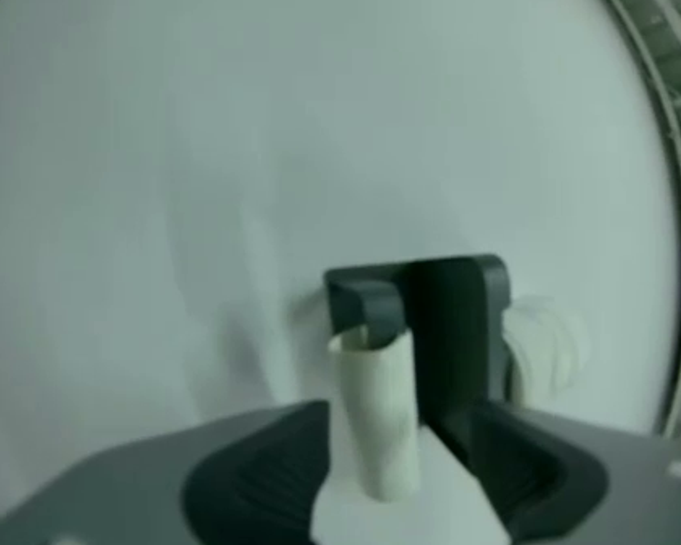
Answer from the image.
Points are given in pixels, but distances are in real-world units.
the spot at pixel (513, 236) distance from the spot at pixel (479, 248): 0.058 m
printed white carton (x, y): No printed white carton in this image
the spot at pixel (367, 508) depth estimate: 0.205 m
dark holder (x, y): (448, 315)
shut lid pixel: Not in frame
